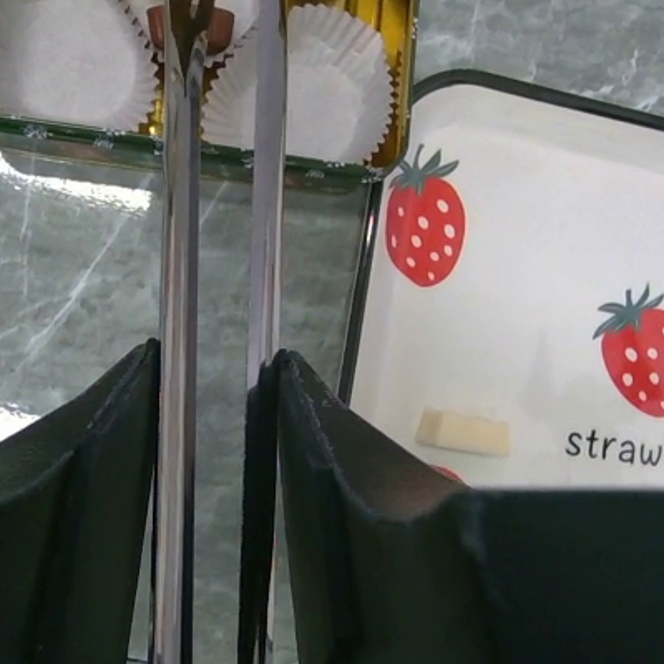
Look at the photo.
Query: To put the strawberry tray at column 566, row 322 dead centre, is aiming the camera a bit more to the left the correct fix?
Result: no
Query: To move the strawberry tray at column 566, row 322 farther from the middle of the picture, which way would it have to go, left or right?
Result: right
